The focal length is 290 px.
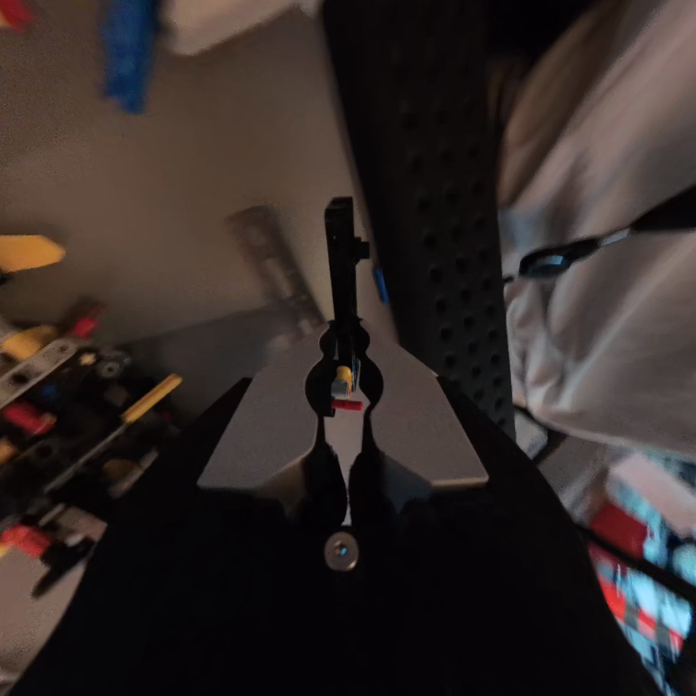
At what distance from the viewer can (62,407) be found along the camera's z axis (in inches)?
4.81

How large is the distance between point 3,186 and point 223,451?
0.451 feet

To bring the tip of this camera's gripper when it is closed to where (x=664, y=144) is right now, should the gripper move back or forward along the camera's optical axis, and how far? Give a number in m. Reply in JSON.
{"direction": "forward", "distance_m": 0.025}

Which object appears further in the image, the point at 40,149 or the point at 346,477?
the point at 346,477

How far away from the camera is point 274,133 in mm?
150

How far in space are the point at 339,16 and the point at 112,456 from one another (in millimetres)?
235

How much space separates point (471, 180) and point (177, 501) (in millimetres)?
226

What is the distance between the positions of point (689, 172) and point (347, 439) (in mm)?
270

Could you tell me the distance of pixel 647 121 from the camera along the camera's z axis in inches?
6.87

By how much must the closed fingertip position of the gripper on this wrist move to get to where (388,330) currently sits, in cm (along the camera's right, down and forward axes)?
(2.9, 0.2, 5.8)

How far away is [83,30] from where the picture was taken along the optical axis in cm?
11.1

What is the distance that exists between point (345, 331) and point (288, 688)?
11.5 cm

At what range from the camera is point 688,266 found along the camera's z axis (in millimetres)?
186

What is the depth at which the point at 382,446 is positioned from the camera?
0.237 ft

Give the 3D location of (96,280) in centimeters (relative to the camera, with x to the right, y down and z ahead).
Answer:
(-11.0, -3.0, 12.8)

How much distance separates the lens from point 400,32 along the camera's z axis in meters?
0.149

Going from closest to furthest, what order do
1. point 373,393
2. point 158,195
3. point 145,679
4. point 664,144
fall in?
point 145,679, point 373,393, point 158,195, point 664,144

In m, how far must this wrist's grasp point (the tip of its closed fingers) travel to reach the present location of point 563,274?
0.199

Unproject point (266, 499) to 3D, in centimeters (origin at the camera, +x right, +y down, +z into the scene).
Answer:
(-1.7, 3.2, 6.1)

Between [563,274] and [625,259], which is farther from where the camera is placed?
[563,274]

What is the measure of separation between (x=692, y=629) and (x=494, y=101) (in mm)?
705

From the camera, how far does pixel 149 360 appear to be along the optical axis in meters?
0.144

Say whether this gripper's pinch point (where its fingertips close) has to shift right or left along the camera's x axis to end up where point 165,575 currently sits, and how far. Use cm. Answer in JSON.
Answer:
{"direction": "left", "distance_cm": 3.0}

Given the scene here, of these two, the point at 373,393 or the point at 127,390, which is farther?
the point at 127,390

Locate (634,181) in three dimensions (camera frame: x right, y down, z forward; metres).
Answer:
(0.188, -0.109, 0.191)

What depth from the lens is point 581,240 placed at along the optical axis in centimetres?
19.7

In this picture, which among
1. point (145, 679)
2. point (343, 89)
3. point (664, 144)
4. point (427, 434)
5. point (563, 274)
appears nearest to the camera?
point (145, 679)
